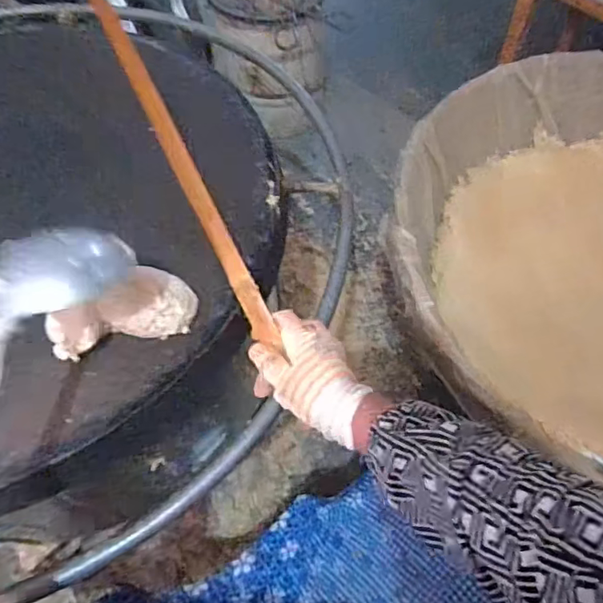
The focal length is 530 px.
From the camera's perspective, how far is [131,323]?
19.97 inches

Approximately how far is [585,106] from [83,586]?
120.3 cm

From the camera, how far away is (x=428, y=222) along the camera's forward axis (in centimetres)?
81.0

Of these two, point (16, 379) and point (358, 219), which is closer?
point (16, 379)

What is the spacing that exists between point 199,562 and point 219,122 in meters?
0.693

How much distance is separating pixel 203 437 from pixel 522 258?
55.7cm

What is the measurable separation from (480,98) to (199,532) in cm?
87.0

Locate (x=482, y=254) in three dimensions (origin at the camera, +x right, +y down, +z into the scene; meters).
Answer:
(0.311, -0.083, 0.866)

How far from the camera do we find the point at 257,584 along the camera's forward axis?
69.2 cm

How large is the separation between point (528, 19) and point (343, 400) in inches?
41.81

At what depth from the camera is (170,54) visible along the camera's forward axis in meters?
0.739

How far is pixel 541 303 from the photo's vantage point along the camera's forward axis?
78.5cm

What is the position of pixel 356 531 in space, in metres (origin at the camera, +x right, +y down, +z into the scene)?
(0.067, 0.259, 0.626)

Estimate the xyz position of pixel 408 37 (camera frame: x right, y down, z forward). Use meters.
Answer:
(0.295, -0.732, 1.370)

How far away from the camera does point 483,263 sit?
0.856 m

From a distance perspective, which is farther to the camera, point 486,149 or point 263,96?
point 263,96

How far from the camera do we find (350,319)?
1.144m

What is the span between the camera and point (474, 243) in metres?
0.881

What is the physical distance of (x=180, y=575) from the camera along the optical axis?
0.919m

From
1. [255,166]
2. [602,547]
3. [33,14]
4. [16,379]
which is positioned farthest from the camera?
[33,14]

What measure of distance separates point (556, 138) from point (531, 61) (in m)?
0.186

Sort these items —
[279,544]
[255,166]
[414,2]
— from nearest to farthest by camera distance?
[255,166] → [279,544] → [414,2]
